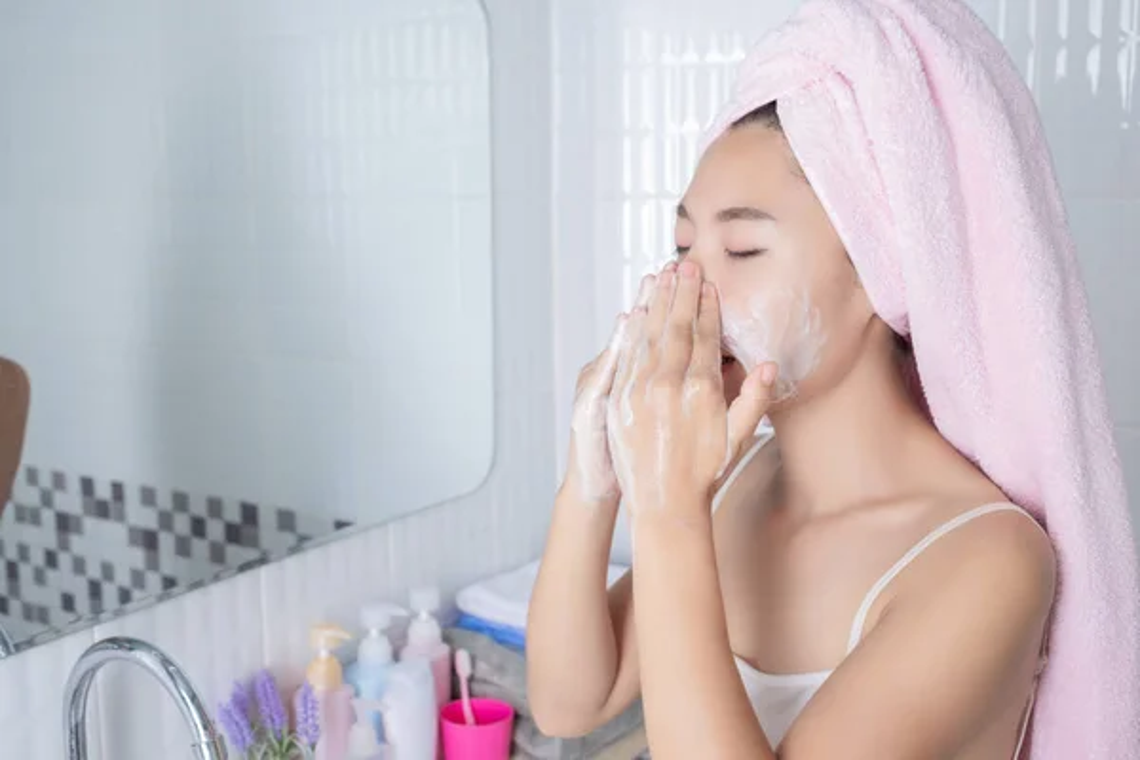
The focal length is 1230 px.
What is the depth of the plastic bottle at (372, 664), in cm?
142.9
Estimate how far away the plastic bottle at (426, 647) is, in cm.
149.8
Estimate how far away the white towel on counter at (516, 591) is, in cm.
161.6
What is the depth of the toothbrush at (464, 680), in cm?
147.8
